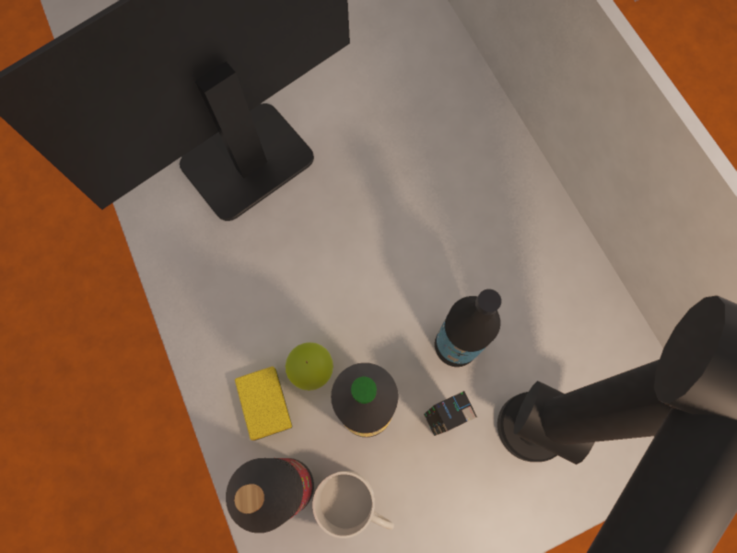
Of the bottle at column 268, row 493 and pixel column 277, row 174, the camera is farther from pixel column 277, row 174.
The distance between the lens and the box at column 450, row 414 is eighty centimetres.
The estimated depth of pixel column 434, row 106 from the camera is one hundred fifteen centimetres.
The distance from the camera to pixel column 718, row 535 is thirty-nine centimetres.
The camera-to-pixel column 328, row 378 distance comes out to ninety-five centimetres.
